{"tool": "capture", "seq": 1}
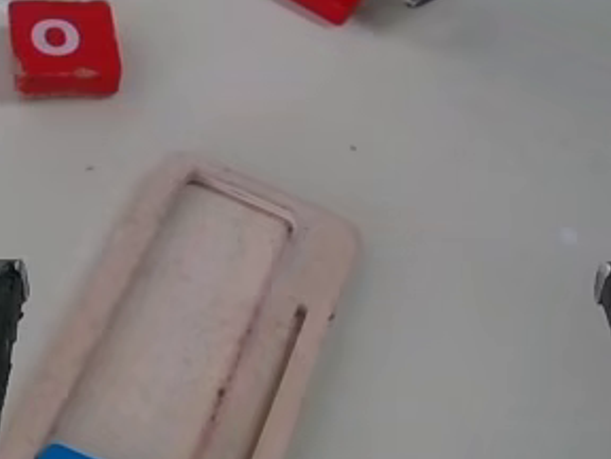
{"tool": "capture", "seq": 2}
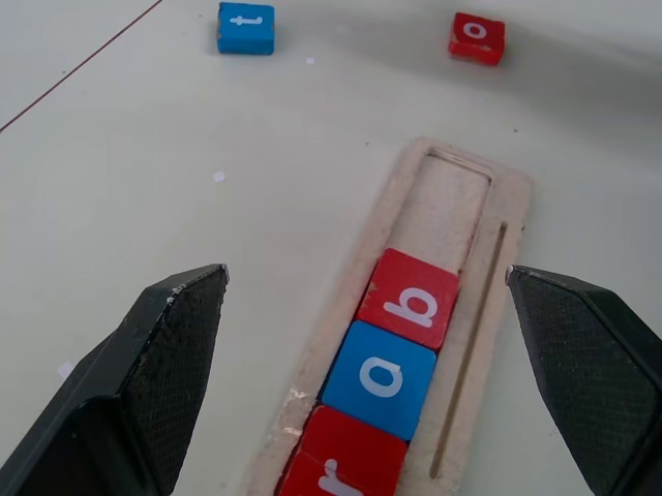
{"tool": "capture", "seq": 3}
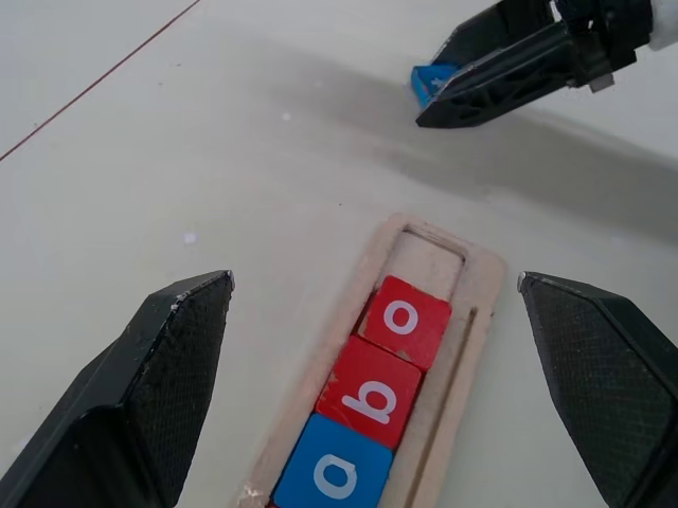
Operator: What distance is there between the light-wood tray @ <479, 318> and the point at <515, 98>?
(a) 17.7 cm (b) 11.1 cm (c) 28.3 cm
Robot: (b)
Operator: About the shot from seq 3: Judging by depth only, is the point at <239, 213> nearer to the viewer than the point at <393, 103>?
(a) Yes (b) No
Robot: (a)
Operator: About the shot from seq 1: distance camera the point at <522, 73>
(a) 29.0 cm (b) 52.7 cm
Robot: (a)
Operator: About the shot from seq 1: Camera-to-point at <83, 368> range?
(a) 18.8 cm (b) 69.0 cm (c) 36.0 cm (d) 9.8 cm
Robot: (a)
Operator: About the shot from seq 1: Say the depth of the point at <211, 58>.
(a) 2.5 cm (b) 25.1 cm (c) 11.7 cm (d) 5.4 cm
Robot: (b)
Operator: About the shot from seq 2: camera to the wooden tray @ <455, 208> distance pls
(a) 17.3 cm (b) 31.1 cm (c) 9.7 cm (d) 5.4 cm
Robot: (a)
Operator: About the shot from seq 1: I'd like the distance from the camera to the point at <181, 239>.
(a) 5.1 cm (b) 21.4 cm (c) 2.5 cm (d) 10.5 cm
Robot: (b)
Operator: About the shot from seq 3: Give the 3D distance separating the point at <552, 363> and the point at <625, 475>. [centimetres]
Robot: 2.5 cm.
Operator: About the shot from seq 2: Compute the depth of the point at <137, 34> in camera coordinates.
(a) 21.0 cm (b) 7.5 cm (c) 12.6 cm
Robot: (a)
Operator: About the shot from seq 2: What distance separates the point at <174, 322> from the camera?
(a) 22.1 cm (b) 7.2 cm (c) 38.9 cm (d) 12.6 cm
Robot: (b)
